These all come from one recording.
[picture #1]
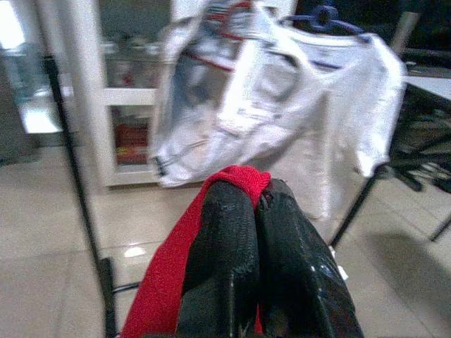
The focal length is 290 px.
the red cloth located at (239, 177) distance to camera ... 0.082 m.
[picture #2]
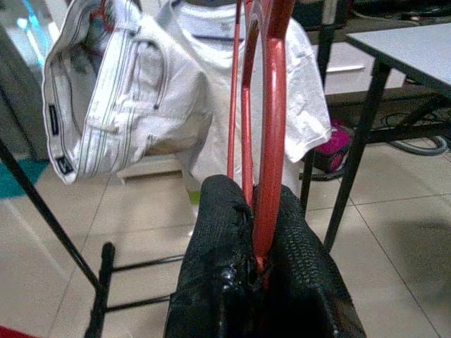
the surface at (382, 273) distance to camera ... 0.894 m.
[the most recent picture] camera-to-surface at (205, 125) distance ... 0.518 m.
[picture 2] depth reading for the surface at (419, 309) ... 0.820 m.
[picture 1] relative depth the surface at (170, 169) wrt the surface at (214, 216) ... 0.443 m.
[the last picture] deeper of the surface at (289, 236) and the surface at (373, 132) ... The surface at (373, 132).
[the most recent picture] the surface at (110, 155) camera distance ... 0.485 m.
